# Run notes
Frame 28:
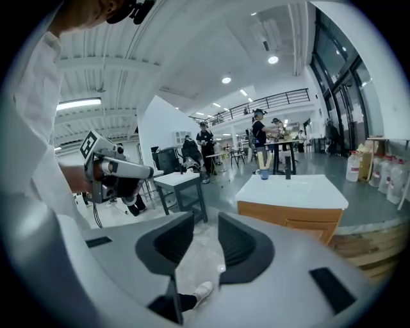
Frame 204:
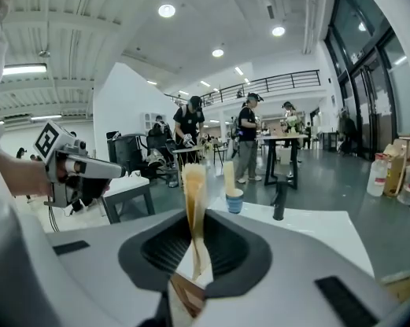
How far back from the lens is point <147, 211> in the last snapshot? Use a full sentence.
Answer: The image puts point <147, 211> in the last snapshot at a depth of 107 centimeters.
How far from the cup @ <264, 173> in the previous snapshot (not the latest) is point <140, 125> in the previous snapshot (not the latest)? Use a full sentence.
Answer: The Euclidean distance from point <140, 125> in the previous snapshot (not the latest) to the cup @ <264, 173> in the previous snapshot (not the latest) measures 324 centimeters.
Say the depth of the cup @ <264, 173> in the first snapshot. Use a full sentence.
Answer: In camera coordinates, the cup @ <264, 173> in the first snapshot has a depth of 69 centimeters.
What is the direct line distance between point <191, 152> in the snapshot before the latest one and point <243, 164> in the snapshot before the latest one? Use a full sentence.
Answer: The 3D distance between point <191, 152> in the snapshot before the latest one and point <243, 164> in the snapshot before the latest one comes to 223 centimeters.
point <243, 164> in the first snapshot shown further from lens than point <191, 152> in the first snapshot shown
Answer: yes
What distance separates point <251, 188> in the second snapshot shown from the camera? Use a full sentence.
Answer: The distance between the camera and point <251, 188> in the second snapshot shown comes out to 179 centimeters.
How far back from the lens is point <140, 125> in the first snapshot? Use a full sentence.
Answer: The estimated depth of point <140, 125> in the first snapshot from the camera is 244 centimeters.
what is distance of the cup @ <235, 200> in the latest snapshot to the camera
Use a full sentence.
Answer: Judging by eye, the cup @ <235, 200> in the latest snapshot is 47 centimeters from the camera.
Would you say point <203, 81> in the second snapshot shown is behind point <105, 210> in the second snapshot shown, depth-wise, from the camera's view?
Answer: yes
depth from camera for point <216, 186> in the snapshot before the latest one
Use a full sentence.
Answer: The depth of point <216, 186> in the snapshot before the latest one is 215 centimeters.
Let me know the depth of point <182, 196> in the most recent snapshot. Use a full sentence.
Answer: The camera sees point <182, 196> in the most recent snapshot at a depth of 181 centimeters.
